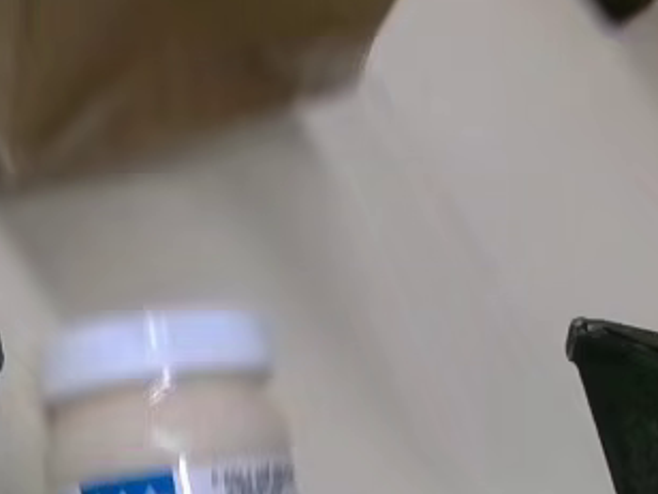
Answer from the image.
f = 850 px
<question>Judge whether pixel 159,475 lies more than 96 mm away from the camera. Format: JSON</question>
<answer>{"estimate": true}</answer>
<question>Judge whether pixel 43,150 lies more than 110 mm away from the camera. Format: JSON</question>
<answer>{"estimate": true}</answer>
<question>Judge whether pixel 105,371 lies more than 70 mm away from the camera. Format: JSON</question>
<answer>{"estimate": true}</answer>
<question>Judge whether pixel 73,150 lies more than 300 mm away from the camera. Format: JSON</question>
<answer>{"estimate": false}</answer>
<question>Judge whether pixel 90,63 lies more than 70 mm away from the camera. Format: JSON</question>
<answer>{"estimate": true}</answer>
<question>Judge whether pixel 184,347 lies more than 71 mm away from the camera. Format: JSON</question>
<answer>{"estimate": true}</answer>
